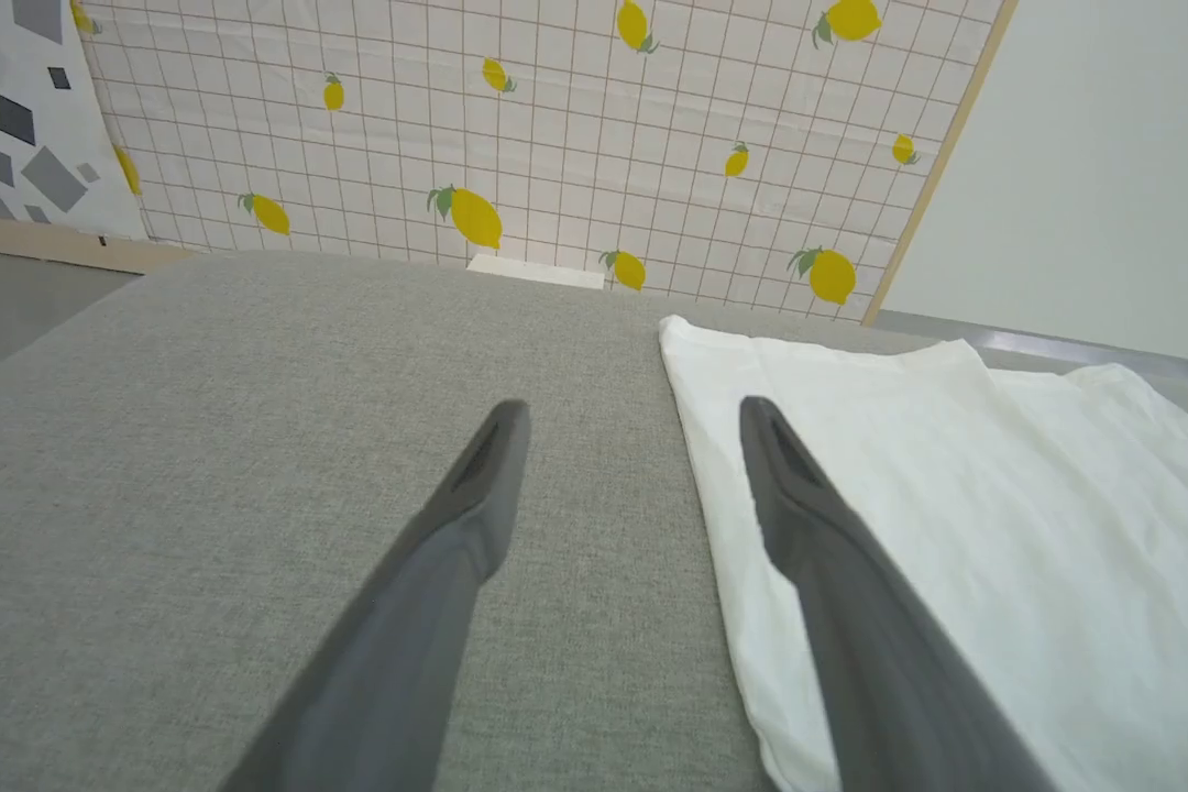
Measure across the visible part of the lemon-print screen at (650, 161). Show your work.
Real size ≈ 126.7 cm
Opposite edges: (133, 161), (939, 161)
Size in the image = 939 − 133 = 806 px
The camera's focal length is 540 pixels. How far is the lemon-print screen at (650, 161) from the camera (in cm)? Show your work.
Depth = focal length × real size / size in the image = 540 × 126.7 / 806 = 84.9 cm
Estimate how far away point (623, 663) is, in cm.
17.4
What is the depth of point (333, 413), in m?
0.254
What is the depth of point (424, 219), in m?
0.892
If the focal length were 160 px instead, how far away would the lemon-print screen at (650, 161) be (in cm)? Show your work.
Depth = focal length × real size / size in the image = 160 × 126.7 / 806 = 25.2 cm
